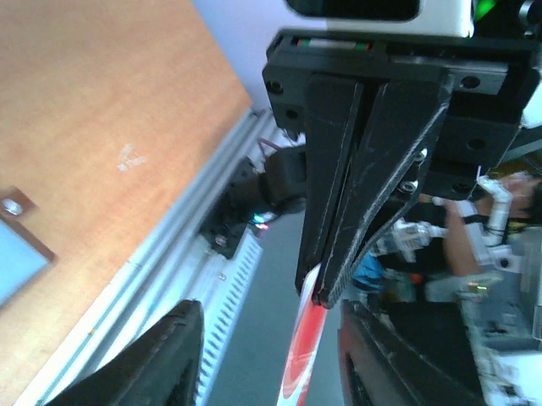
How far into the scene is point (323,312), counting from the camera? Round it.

11 centimetres

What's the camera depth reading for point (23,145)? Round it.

29 centimetres

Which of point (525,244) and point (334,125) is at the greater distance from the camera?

point (525,244)

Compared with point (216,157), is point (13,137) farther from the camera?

nope

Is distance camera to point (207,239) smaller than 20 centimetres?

nope

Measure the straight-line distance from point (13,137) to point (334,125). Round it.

30 centimetres

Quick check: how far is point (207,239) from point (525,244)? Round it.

65 centimetres

